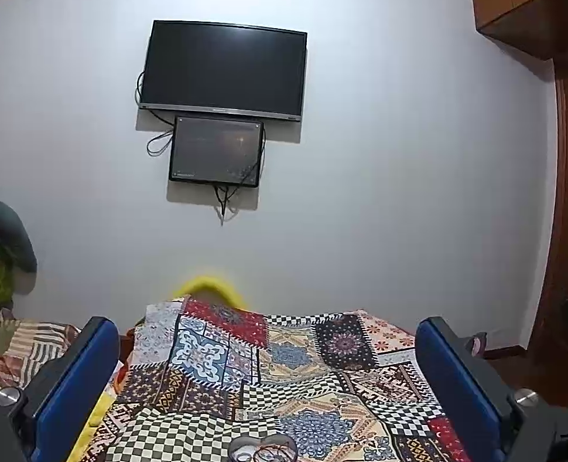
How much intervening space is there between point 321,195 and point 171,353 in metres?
1.140

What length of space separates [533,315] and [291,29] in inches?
90.41

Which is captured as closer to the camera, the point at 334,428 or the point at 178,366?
the point at 334,428

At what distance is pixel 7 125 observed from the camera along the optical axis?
54.84 inches

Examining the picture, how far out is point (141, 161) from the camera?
5.070ft

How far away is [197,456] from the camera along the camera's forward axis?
45.0cm

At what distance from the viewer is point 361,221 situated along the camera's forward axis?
1741 millimetres

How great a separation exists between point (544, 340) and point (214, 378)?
7.066ft

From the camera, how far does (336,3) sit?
62.19 inches

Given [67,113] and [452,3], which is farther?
[452,3]

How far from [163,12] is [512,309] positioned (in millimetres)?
2688

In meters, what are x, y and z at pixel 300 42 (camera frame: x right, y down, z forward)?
(0.083, -0.876, 1.517)

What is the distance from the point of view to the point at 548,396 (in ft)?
4.986

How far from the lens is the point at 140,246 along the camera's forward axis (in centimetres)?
159.5

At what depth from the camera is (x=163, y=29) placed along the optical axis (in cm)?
140.7

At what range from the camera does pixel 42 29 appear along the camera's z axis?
1356 mm

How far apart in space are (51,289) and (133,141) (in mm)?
872

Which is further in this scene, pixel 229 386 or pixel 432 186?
pixel 432 186

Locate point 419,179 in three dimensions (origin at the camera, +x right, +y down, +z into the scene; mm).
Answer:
(704, -264, 1762)

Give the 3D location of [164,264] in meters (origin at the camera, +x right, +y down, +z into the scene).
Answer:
(-0.561, 0.158, 1.624)

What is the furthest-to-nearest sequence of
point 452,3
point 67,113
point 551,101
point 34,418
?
1. point 551,101
2. point 452,3
3. point 67,113
4. point 34,418

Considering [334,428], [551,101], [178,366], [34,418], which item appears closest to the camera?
[34,418]

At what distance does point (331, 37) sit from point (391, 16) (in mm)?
393
